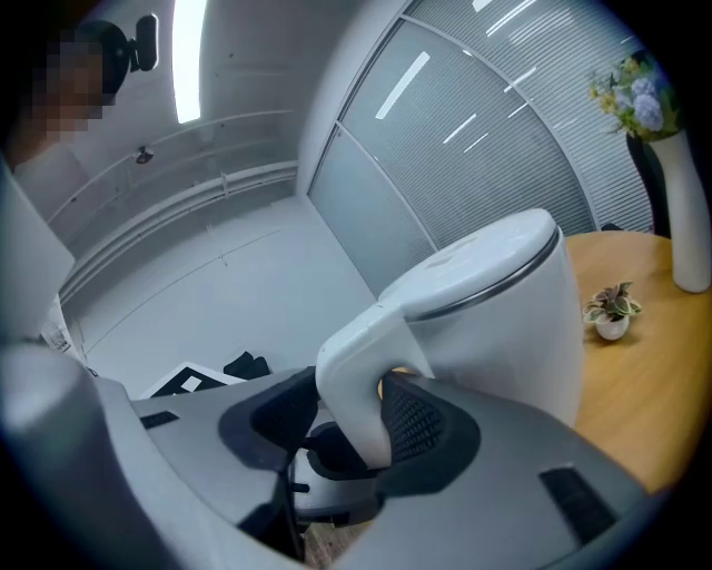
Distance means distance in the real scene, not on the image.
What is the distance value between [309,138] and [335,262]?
1525mm

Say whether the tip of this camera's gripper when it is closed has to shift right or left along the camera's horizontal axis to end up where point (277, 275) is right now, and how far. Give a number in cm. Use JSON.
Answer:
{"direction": "left", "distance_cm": 89.5}

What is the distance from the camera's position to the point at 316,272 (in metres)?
2.056

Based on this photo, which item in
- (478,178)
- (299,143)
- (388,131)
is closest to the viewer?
(478,178)

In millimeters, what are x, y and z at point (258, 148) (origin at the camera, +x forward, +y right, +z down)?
(1774, -1338, -1903)

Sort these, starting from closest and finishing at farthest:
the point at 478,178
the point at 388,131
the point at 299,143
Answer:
the point at 478,178 → the point at 388,131 → the point at 299,143

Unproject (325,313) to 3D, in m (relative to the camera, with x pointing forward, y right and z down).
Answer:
(1.984, -0.350, 0.345)

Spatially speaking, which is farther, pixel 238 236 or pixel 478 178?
pixel 238 236

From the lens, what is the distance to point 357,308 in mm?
2150

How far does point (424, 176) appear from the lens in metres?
1.001

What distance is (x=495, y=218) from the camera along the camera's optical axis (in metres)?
0.808

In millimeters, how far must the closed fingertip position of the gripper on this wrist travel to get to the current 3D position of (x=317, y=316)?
1912

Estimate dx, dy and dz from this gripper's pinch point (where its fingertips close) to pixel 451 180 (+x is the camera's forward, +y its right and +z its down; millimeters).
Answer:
(788, 630, -723)

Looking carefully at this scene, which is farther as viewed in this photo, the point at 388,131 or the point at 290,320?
the point at 290,320

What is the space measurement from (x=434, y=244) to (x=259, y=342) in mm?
1931

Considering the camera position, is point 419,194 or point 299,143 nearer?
point 419,194

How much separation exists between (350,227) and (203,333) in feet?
6.522

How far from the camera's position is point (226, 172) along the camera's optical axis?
1.633m

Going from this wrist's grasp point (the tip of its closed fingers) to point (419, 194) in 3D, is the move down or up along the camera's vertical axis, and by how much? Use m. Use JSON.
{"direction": "up", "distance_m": 0.715}

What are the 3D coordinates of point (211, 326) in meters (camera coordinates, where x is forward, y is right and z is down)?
(1.445, -1.516, 0.447)

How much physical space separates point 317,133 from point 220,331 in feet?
7.650

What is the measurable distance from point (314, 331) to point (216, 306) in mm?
1134

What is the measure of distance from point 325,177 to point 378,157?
768mm

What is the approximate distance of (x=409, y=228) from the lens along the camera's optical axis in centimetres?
130.0

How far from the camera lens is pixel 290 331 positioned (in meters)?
1.787

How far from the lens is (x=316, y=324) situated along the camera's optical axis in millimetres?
1914

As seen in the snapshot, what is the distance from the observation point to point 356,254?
1.969 m
